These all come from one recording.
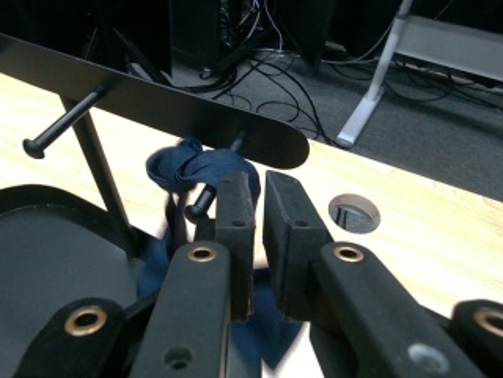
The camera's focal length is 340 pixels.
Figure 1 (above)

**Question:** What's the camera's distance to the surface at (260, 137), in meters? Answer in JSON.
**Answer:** {"result_m": 0.13}

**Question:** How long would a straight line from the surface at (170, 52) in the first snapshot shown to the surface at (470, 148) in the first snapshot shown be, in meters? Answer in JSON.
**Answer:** {"result_m": 1.29}

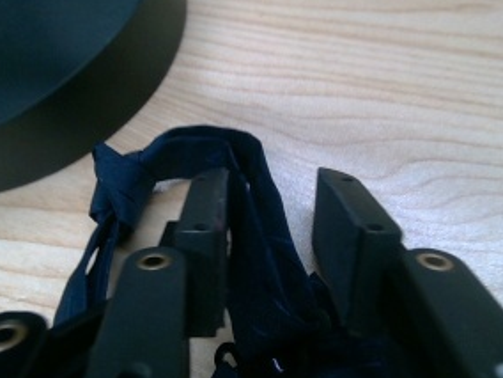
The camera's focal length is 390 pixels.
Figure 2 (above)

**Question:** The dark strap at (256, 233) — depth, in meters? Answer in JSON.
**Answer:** {"result_m": 0.09}

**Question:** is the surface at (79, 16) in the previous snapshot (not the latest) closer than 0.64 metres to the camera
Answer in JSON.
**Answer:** {"result": false}

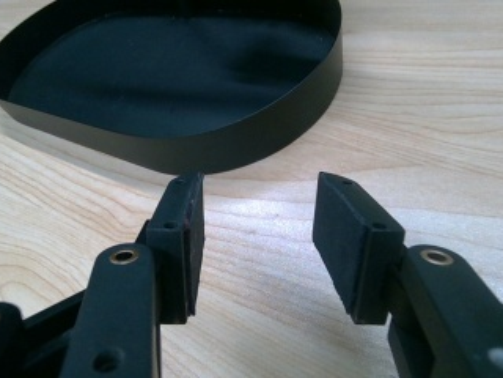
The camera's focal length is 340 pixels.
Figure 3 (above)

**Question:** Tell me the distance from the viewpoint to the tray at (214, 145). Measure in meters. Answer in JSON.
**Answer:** {"result_m": 0.16}

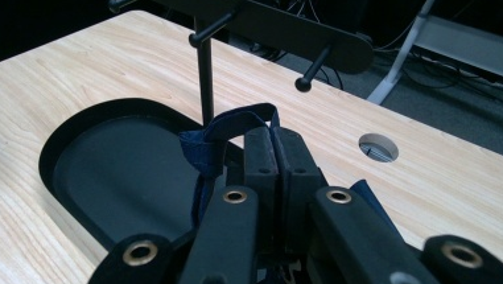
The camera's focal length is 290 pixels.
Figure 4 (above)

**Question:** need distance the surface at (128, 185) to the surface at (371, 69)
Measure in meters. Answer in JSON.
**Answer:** {"result_m": 1.69}

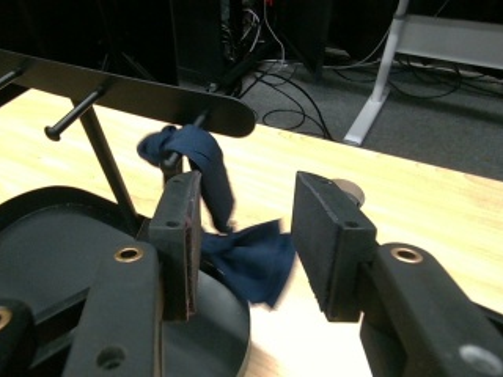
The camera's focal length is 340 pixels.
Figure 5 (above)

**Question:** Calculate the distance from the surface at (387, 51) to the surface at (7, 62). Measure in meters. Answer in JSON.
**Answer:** {"result_m": 1.50}

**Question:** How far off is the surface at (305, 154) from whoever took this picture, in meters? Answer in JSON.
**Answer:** {"result_m": 0.42}

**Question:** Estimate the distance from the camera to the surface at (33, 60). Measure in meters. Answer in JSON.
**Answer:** {"result_m": 0.19}

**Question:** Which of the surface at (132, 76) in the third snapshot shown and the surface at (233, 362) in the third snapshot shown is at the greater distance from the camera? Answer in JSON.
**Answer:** {"result": "surface at (132, 76) in the third snapshot shown"}

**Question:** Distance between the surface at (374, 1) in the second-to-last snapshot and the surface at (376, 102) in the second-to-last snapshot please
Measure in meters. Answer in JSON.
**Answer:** {"result_m": 0.78}

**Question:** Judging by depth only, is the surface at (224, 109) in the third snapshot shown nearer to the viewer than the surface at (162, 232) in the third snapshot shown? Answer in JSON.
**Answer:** {"result": false}

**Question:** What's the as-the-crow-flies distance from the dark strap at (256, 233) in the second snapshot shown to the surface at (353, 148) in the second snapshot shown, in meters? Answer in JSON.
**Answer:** {"result_m": 0.05}

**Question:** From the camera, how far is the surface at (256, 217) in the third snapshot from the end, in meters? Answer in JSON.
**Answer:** {"result_m": 0.16}

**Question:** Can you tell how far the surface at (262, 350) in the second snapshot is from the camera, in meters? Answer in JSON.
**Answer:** {"result_m": 0.08}

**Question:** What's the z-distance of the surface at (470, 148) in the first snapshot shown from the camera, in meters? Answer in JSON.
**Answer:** {"result_m": 1.44}

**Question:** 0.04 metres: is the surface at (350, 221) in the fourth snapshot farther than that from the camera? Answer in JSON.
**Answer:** {"result": true}

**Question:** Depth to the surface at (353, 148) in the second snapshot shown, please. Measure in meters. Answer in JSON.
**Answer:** {"result_m": 0.12}

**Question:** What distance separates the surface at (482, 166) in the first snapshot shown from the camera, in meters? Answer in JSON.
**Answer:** {"result_m": 1.37}

